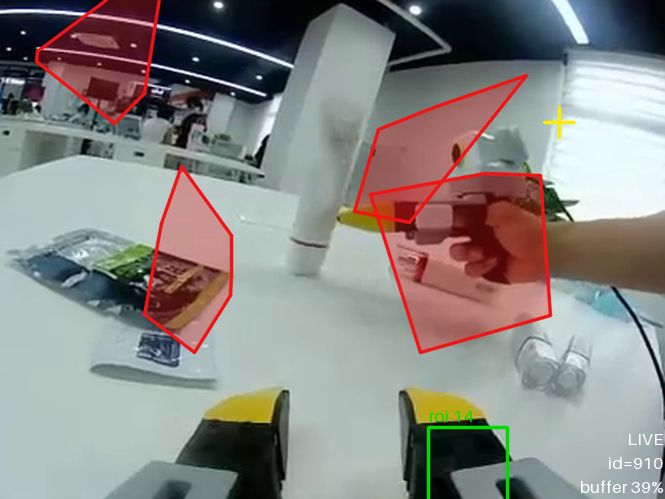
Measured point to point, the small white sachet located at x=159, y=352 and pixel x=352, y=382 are 0.102 metres apart.
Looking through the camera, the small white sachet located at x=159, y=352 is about 0.134 metres away.
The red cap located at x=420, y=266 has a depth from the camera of 0.415 metres.
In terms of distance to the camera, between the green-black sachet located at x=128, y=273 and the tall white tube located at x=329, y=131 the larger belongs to the tall white tube.
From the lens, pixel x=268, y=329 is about 0.199 metres away.
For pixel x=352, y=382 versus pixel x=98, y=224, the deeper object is pixel x=98, y=224.
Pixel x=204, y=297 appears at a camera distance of 0.209 metres.
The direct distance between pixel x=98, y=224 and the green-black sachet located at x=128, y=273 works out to 0.126 metres.
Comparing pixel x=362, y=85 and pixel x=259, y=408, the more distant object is pixel x=362, y=85.
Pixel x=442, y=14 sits 2.362 metres from the camera.
